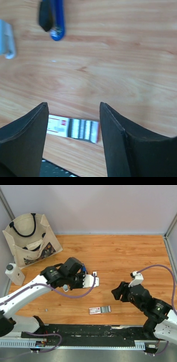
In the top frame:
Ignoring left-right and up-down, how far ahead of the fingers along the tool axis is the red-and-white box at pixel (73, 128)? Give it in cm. ~5.3 cm
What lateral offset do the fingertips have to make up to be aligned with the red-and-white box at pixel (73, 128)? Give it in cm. 0.6 cm right
